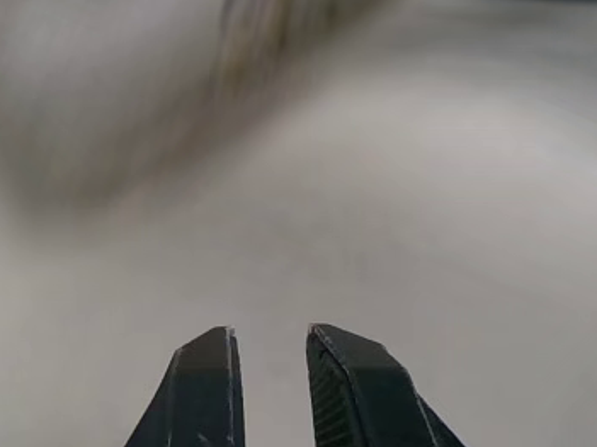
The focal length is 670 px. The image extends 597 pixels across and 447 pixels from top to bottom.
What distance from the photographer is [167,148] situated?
0.776 feet

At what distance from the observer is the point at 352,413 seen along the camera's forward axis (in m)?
0.072

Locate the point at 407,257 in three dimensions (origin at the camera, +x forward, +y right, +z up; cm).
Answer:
(21.1, 3.3, -1.1)

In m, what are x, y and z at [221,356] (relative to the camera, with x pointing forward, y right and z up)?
(0.080, -0.009, -0.016)

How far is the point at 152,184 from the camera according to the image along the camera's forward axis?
0.736 ft

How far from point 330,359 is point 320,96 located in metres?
0.193

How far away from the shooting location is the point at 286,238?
0.212 metres

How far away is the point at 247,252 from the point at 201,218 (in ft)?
0.068

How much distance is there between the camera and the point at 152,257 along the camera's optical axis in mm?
201

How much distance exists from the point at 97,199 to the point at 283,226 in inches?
2.42

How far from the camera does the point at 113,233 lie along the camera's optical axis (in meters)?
0.207

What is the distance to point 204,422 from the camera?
0.068 meters

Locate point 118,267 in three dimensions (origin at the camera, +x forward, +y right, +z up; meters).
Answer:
(0.197, -0.054, -0.013)

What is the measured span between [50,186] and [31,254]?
31 mm

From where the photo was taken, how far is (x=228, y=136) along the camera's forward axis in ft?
0.799

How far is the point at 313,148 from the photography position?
244 millimetres
